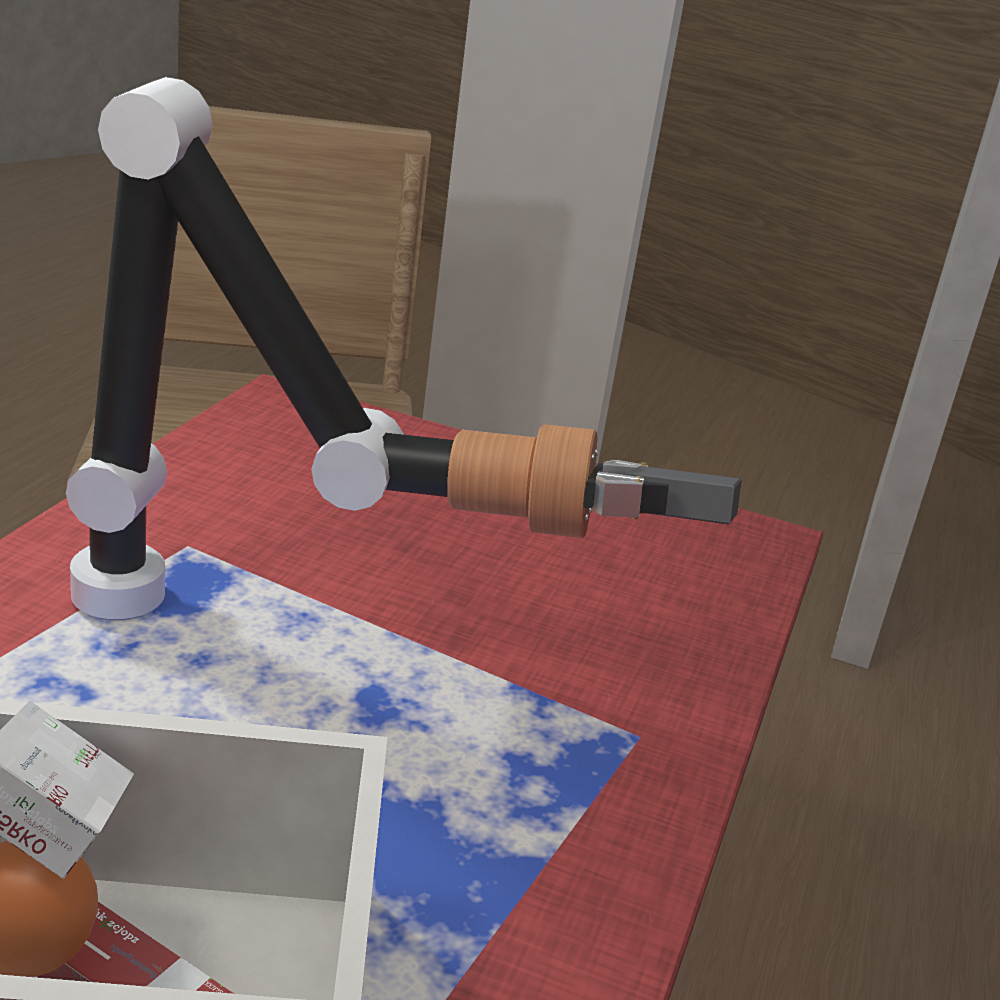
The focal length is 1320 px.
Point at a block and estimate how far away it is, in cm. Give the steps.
Position in the image: (696, 494)
Endpoints: (679, 517), (684, 472)
Size in the image = sqrt((684 - 679)^2 + (517 - 472)^2) = 45 px
Real size ≈ 3.2 cm
Depth = focal length * real size / size in the image = 1320 * 3.2 / 45 = 93.9 cm
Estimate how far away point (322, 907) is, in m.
0.784
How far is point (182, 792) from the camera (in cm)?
74.9
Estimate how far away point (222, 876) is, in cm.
78.0
